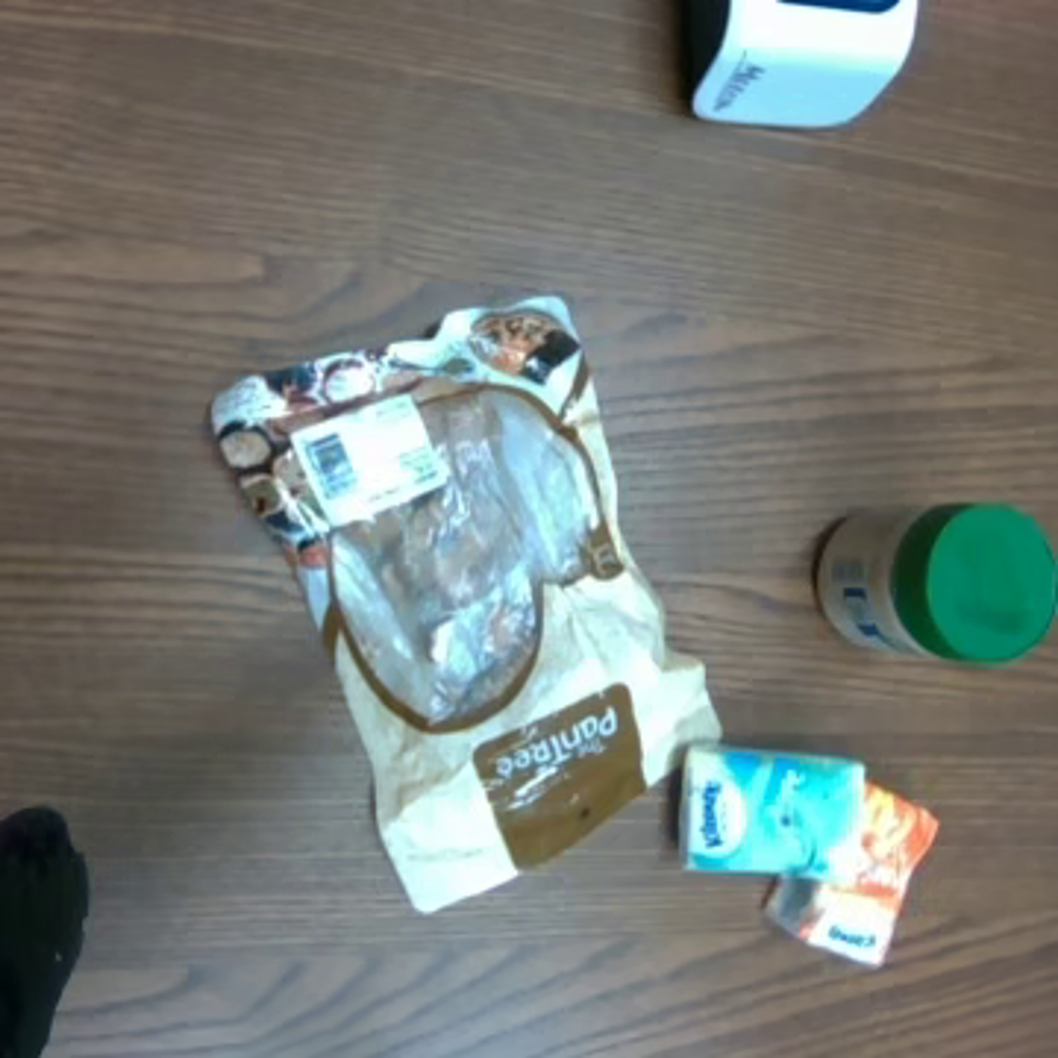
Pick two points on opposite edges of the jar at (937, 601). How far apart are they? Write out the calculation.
Actual size ≈ 6.1 cm
Opposite edges: (937, 506), (937, 656)
Size in pixels = 656 − 506 = 150 px
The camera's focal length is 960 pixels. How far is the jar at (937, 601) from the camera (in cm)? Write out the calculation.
Depth = focal length × actual size ÷ size in pixels = 960 × 6.1 ÷ 150 = 39.0 cm
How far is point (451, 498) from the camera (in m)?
0.379
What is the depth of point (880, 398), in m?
0.469
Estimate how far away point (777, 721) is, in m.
0.448
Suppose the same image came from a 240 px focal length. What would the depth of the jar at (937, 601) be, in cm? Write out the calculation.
Depth = focal length × actual size ÷ size in pixels = 240 × 6.1 ÷ 150 = 9.8 cm
